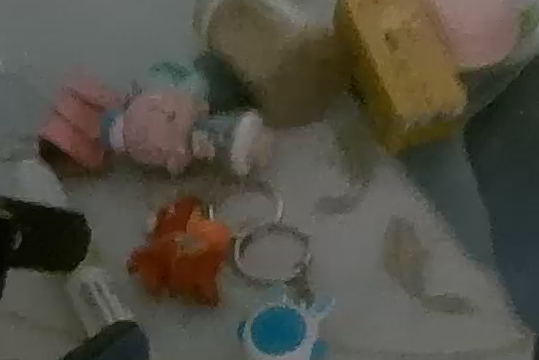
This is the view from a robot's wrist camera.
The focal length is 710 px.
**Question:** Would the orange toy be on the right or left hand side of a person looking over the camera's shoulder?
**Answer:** left

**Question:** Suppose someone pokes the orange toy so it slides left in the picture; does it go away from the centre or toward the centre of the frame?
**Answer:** away from the centre

